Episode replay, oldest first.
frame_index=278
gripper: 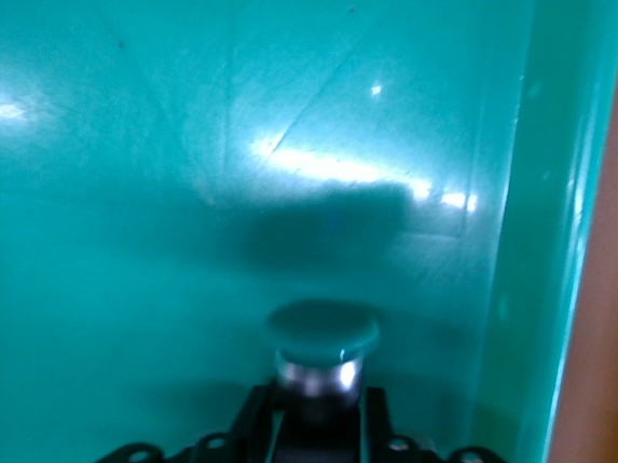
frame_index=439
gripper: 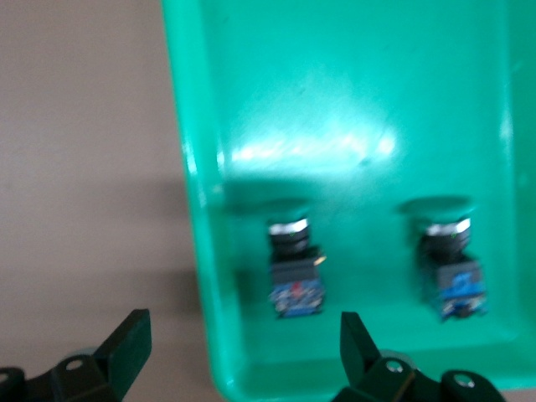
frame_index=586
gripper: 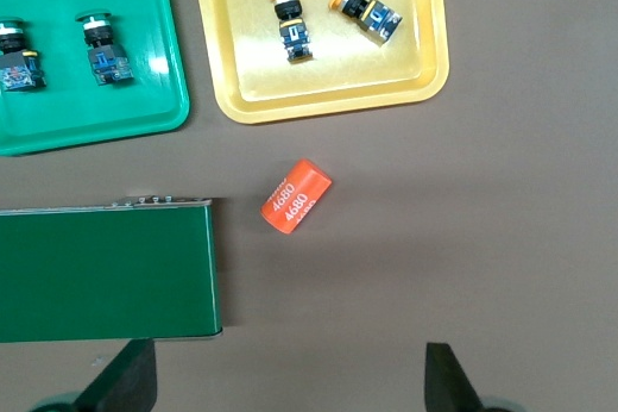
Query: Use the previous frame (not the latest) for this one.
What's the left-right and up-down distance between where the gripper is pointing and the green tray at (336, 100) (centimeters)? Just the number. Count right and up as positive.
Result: [6.0, 12.4]
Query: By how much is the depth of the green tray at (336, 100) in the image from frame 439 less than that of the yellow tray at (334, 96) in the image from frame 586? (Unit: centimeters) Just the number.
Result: 29.7
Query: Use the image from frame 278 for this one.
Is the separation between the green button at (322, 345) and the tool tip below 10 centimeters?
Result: yes
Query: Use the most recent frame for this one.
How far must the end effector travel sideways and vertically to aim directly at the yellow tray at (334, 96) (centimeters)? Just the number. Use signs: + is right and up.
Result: [2.5, 11.9]
